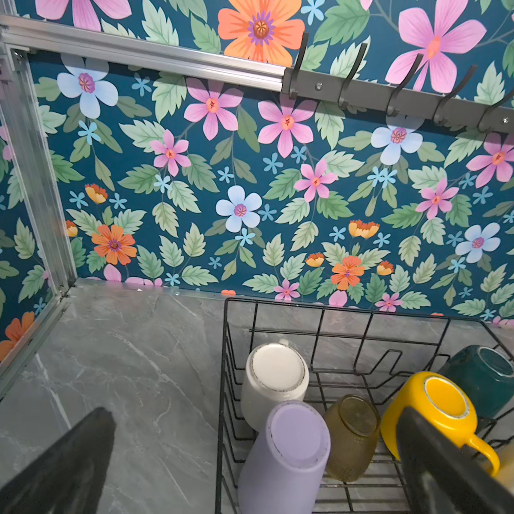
Q1. Trimming the image from the top edge downward, which of the white mug at column 276, row 379 or the lilac tumbler at column 279, row 480 stays visible longer?
A1. The lilac tumbler.

Q2. If this photo were flipped upside down, would the white mug at column 276, row 379 appear below the lilac tumbler at column 279, row 480?
A2. Yes.

